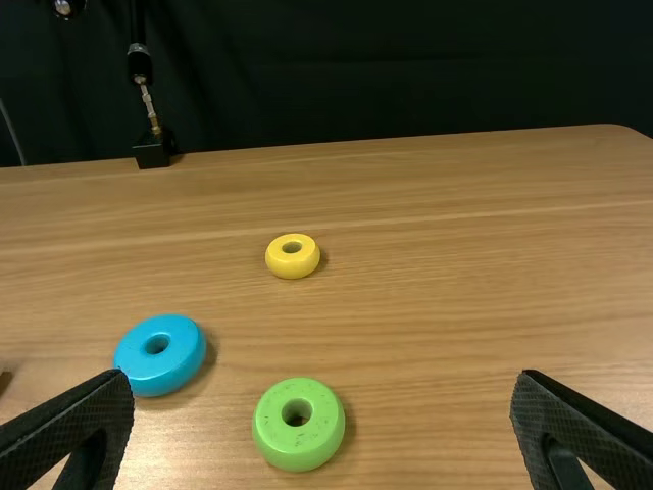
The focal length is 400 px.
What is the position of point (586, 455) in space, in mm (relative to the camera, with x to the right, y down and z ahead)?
(47, 37, 69)

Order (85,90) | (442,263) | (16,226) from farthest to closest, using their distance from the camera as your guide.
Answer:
(85,90), (16,226), (442,263)

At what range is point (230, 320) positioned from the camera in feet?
1.04

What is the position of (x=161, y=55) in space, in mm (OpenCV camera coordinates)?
(-255, -308, 633)

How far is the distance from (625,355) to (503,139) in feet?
1.28

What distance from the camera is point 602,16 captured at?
57.8 cm

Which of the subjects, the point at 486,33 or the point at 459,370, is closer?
the point at 459,370

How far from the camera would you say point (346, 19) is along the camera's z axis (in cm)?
59.4

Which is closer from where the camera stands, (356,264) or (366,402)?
(366,402)

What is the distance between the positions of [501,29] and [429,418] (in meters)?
0.59

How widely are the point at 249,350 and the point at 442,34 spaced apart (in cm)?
55.9

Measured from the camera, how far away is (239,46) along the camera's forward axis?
62.3cm

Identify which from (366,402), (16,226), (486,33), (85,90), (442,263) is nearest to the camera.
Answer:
(366,402)

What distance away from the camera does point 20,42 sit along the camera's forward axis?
622 millimetres

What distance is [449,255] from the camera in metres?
0.36

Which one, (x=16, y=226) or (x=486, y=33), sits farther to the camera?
(x=486, y=33)

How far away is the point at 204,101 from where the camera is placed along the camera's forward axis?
672mm

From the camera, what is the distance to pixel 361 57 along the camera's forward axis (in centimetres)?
62.2

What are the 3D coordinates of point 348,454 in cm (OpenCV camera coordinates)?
(1.6, 11.8, 22.4)

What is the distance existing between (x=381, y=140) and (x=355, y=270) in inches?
12.11

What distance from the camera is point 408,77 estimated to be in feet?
2.08

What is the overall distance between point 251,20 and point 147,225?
36.9 cm

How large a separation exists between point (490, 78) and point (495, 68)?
1.5cm
